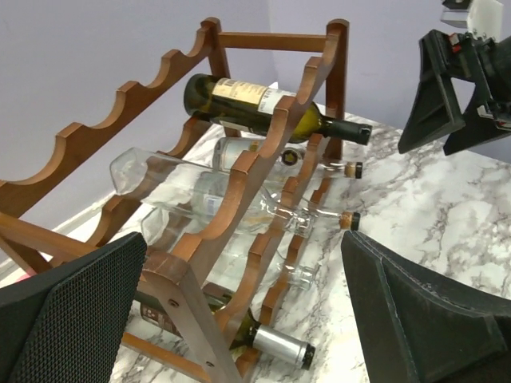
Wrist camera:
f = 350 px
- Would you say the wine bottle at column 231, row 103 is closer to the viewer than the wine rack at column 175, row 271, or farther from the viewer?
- Farther.
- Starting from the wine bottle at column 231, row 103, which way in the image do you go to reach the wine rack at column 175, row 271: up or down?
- Down.
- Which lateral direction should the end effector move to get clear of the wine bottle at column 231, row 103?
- Right.
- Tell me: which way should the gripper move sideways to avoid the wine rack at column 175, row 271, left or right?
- Right.
